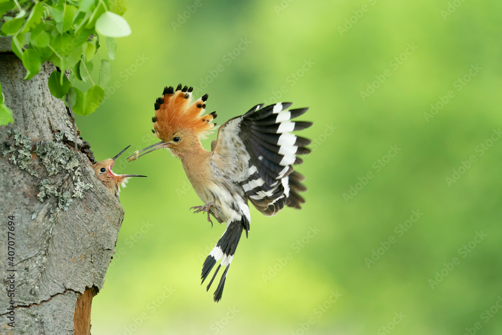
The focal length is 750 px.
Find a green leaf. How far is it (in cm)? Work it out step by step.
Position in the image: (112, 25)
Opposite edges: (96, 21), (130, 30)
Apparent span = √((130 - 96)² + (30 - 21)²) = 35 px
True span ≈ 4.5 cm
Depth = focal length · true span / apparent span = 750 · 4.5 / 35 = 96.4 cm
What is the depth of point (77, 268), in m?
1.199
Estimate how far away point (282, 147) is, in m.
1.327
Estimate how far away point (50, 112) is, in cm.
122.8
